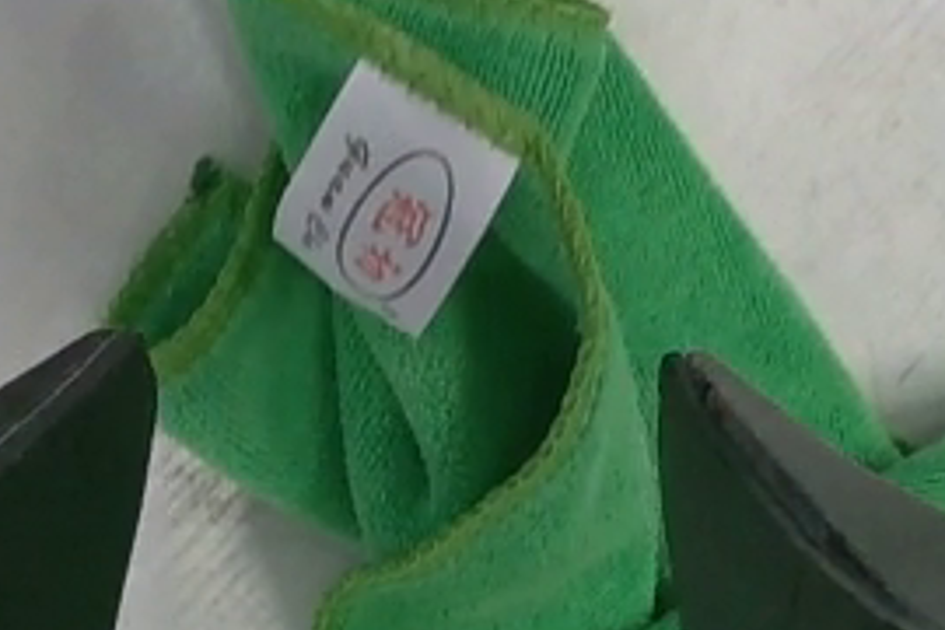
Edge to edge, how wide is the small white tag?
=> 2.5cm
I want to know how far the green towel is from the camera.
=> 20.7cm
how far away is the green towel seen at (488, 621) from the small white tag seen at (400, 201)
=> 7.1cm
